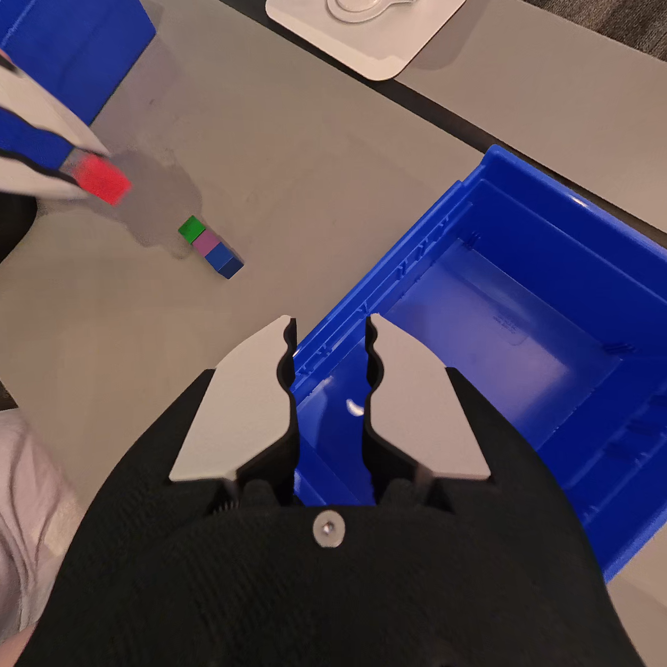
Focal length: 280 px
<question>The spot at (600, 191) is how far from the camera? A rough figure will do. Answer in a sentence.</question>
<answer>I'd say 0.28 m.</answer>
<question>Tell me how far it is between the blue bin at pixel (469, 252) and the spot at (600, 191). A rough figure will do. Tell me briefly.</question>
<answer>roughly 0.14 m</answer>
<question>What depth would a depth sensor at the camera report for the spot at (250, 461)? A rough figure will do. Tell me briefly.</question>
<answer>Depth: 0.07 m.</answer>
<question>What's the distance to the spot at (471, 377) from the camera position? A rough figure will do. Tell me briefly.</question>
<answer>Looks like 0.27 m.</answer>
